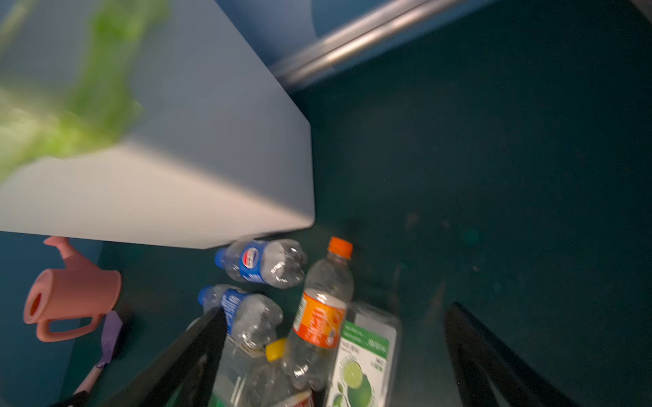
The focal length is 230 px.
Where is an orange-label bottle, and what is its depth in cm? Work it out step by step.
Position in the image: (318, 321)
Endpoints: (297, 312), (340, 325)
Size in the image = √((340 − 297)² + (325 − 312)²) = 45 px
True size ≈ 5.3 cm
Distance from the camera = focal length × true size / size in the image = 230 × 5.3 / 45 = 27.1 cm
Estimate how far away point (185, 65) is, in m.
0.186
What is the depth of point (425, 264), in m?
0.281
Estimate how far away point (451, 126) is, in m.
0.320
